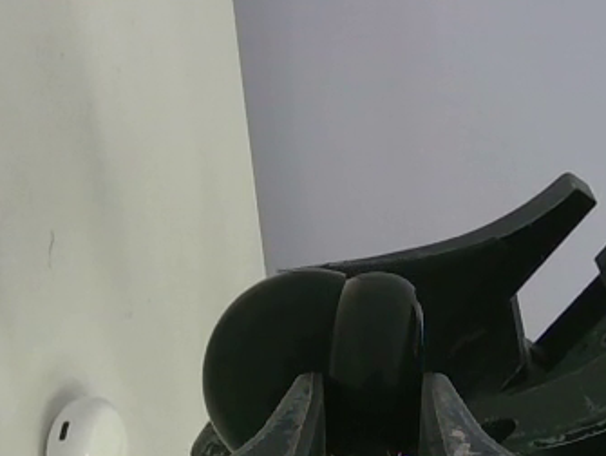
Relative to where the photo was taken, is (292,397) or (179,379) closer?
(292,397)

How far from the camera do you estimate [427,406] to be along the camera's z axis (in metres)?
0.118

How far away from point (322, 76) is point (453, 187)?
170mm

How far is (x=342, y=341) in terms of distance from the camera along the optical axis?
13.7 cm

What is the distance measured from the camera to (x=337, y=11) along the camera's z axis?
701 mm

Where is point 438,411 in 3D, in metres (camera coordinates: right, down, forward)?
(0.022, 0.030, 0.113)

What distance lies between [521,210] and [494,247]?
0.020 m

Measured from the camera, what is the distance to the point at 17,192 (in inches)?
12.02

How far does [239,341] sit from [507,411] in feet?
0.213

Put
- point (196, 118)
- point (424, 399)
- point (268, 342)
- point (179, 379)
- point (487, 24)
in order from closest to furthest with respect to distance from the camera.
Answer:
point (424, 399) < point (268, 342) < point (179, 379) < point (196, 118) < point (487, 24)

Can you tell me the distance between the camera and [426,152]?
2.341 feet

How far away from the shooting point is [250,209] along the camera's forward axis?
66.6cm

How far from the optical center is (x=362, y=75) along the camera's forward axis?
709 mm

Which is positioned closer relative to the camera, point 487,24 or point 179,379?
point 179,379

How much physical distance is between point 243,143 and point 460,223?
236 mm

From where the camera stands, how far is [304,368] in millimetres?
154

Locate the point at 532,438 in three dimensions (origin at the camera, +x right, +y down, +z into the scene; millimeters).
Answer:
(51, 47, 148)

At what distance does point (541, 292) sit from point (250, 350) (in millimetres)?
618

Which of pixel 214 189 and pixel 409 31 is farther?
pixel 409 31

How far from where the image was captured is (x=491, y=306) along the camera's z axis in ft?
0.837

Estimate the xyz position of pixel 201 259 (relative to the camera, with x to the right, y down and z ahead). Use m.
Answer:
(-0.072, 0.023, 0.521)

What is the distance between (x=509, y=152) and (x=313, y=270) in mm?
580

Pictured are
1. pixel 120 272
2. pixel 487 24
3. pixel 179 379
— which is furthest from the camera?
pixel 487 24
